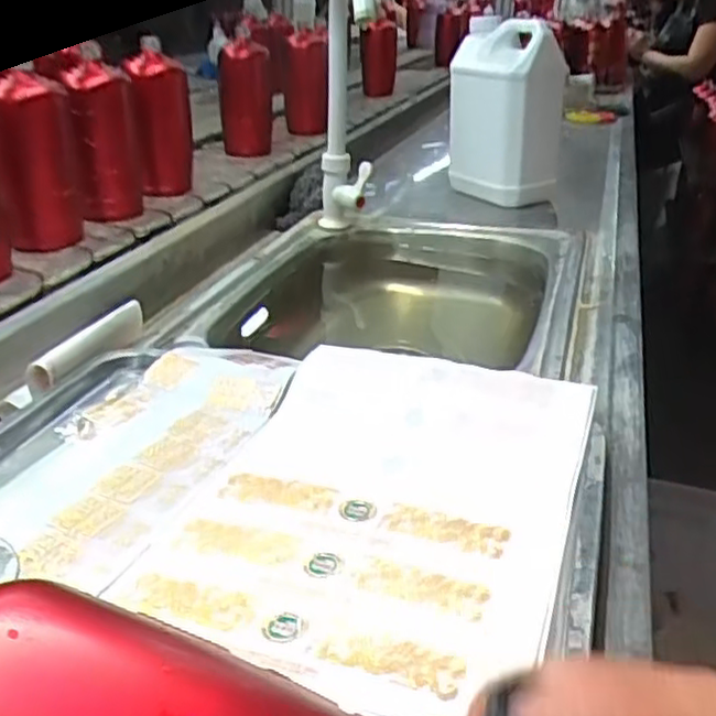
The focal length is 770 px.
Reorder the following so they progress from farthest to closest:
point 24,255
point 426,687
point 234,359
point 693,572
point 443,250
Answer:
point 693,572 → point 443,250 → point 24,255 → point 234,359 → point 426,687

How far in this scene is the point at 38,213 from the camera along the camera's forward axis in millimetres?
803

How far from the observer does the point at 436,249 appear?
0.981 m

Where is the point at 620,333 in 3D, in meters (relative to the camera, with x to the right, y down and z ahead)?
(0.224, -0.021, 0.653)

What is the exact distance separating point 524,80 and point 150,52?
0.497 metres

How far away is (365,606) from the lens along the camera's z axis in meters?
0.367

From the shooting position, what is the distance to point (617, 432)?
50.9cm

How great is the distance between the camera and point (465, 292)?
871mm

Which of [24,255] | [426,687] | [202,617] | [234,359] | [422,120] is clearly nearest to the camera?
[426,687]

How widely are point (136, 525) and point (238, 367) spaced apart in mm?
186

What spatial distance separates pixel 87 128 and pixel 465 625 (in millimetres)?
733

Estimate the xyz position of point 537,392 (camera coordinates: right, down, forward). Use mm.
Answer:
(123, 24, 528)

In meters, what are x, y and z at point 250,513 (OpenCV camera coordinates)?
(-0.063, 0.091, 0.448)

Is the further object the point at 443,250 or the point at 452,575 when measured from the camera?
the point at 443,250

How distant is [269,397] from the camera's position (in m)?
0.557

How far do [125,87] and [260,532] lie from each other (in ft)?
2.190

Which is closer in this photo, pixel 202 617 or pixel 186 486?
pixel 202 617

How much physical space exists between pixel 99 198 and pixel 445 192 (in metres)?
0.482

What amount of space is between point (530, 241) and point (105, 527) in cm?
64.6

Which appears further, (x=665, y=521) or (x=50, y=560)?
(x=665, y=521)

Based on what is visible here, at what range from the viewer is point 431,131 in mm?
1887

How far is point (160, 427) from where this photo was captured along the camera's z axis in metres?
0.534

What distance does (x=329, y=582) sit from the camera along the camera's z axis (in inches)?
15.21
